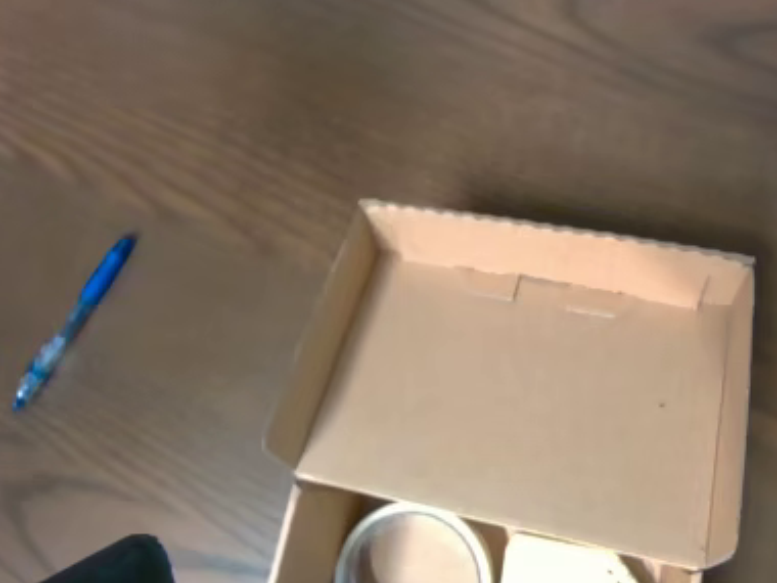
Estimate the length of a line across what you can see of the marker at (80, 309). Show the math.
Actual size ≈ 14.3 cm
Edges: (15, 407), (131, 234)
Apparent size = √((131 − 15)² + (407 − 234)²) = 208 px
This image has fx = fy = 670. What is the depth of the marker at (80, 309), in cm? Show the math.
Distance = focal length × actual size ÷ apparent size = 670 × 14.3 ÷ 208 = 46.1 cm
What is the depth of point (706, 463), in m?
0.30
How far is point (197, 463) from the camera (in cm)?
43.2
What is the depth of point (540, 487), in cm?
30.7
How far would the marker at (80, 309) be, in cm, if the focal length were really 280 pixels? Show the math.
Distance = focal length × actual size ÷ apparent size = 280 × 14.3 ÷ 208 = 19.2 cm
